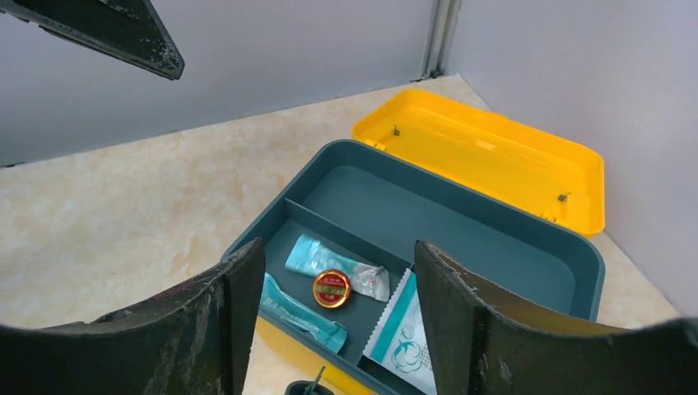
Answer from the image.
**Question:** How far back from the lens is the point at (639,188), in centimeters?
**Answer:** ~34.6cm

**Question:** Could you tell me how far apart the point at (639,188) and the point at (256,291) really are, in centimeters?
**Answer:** ~38.7cm

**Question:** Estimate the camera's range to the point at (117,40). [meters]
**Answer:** ~0.195m

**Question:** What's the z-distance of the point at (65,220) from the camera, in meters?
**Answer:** ~0.402m

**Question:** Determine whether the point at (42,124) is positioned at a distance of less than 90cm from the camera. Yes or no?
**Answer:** yes

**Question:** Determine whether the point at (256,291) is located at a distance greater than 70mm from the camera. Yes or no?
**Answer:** yes

